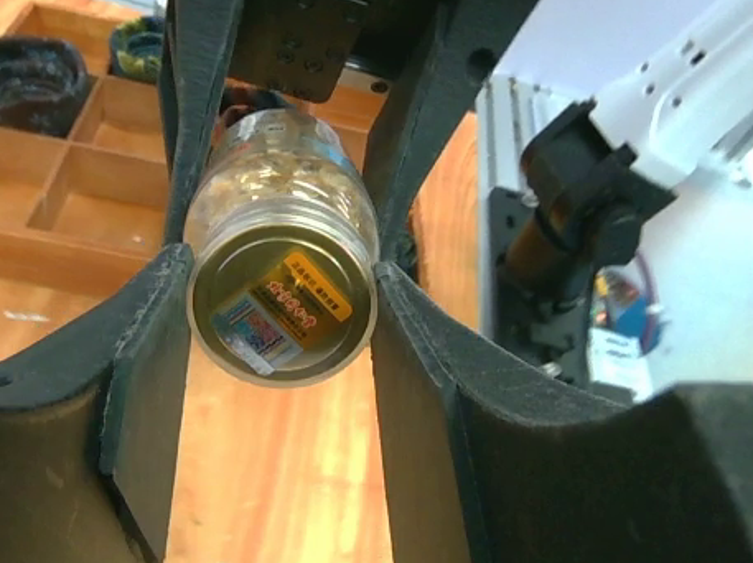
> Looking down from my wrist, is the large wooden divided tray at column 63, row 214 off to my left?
yes
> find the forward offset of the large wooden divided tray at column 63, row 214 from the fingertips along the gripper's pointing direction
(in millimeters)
193
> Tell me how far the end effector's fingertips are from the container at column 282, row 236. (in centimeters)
2.3
